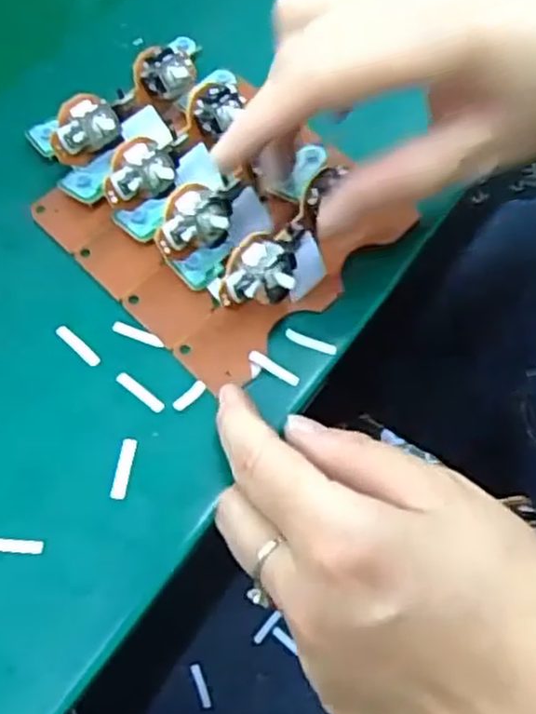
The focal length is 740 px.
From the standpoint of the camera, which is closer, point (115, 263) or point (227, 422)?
point (227, 422)

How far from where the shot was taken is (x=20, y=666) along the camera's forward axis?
25.1 cm

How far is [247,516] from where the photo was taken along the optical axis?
0.789 ft

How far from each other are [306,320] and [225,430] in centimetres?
7.0

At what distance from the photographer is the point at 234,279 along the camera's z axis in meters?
0.268

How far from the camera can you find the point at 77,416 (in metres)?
0.284

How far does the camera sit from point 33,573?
262 mm

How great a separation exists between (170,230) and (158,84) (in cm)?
7.9

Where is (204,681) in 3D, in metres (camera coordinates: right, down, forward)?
(-0.034, 0.171, 0.430)

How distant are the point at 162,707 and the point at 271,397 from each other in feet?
0.799

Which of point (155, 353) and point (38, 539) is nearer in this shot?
point (38, 539)

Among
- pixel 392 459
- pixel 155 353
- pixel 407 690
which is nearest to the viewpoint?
pixel 407 690

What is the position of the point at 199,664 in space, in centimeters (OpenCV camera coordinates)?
(-3.7, 16.3, 43.2)

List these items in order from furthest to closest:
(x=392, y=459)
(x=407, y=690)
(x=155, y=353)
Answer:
(x=155, y=353) → (x=392, y=459) → (x=407, y=690)

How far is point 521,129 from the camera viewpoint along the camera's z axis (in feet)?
0.770

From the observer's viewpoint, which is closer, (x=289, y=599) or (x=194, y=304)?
(x=289, y=599)

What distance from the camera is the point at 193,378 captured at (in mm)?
291

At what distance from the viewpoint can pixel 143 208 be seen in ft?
0.994

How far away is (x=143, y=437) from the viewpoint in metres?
0.281

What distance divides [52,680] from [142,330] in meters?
0.121

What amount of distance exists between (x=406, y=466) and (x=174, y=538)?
0.084m

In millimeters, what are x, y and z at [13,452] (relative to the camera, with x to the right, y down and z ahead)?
(-92, 33, 277)

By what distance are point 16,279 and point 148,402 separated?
7.9cm
